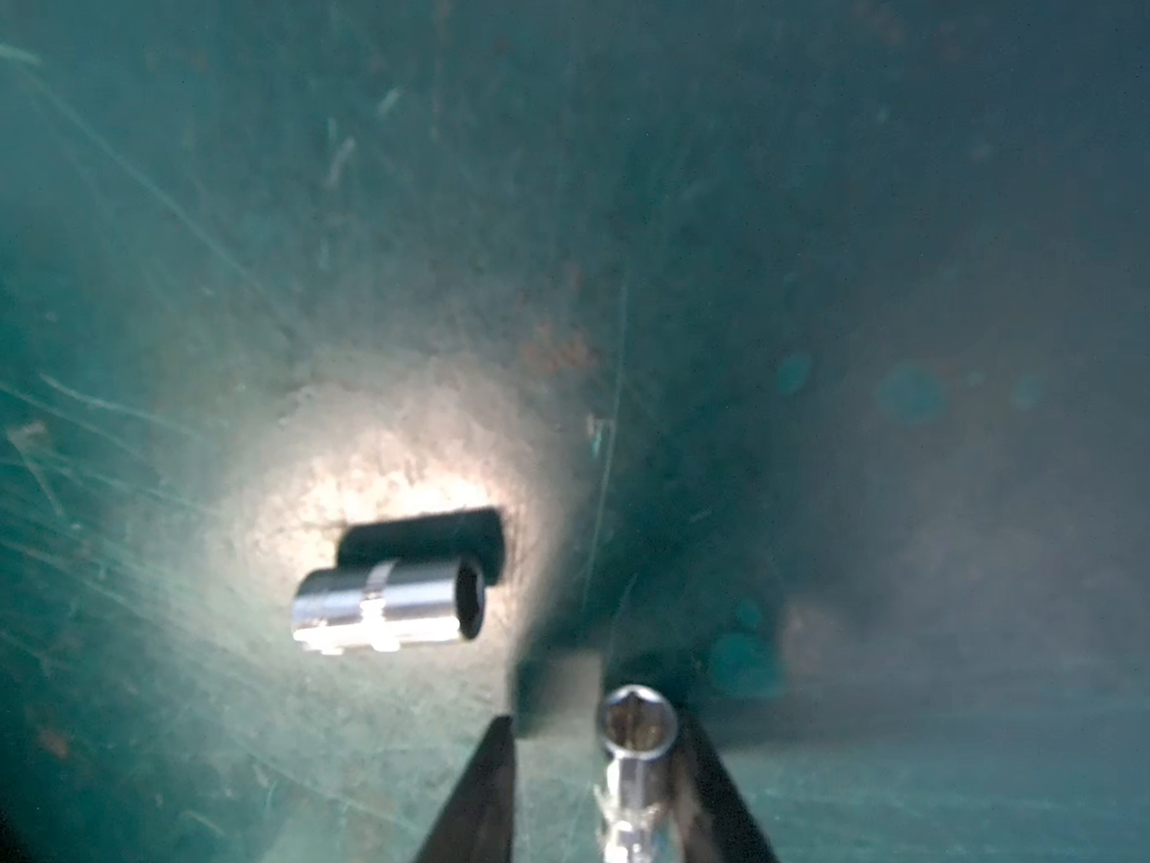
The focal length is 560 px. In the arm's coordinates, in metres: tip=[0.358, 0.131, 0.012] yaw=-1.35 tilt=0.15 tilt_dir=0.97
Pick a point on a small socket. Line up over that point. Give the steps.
Small socket: at (635, 771)
Going straight down, the gripper lands at: (584, 754)
Error right in the image ≈ 0.009 m
Error up in the image ≈ 0.009 m (as if seen from straight overhead; perspective puts the point's pixel below the landing spot)
Image right, in the arm's axes = (cos(yaw), sin(yaw)) = (cos(-1.35), sin(-1.35)) = (0.219, -0.976)
Image up, in the arm's axes = (-sin(yaw), cos(yaw)) = (0.976, 0.219)
Move = error right · image right + error up · image up = 0.009 · (0.219, -0.976) + 0.009 · (0.976, 0.219) = (0.011, -0.007) m
New position = tip + move = (0.358, 0.131) + (0.011, -0.007) = (0.369, 0.124) m
Length of the move = √(0.011² + (-0.007)²) = 0.013 m
Lined up already (within 0.02 m)? 0.013 < 0.02, so yes
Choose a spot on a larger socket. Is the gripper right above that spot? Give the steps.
Larger socket: at (389, 612)
Going straight down, the gripper lands at: (584, 754)
Error right in the image ≈ -0.027 m
Error up in the image ≈ 0.033 m
Image right, in the arm's axes = (cos(yaw), sin(yaw)) = (cos(-1.35), sin(-1.35)) = (0.219, -0.976)
Image up, in the arm's axes = (-sin(yaw), cos(yaw)) = (0.976, 0.219)
Move = error right · image right + error up · image up = -0.027 · (0.219, -0.976) + 0.033 · (0.976, 0.219) = (0.026, 0.034) m
New position = tip + move = (0.358, 0.131) + (0.026, 0.034) = (0.384, 0.165) m
Length of the move = √(0.026² + 0.034²) = 0.043 m
Lined up (within 0.02 m)? 0.043 ≥ 0.02, so no
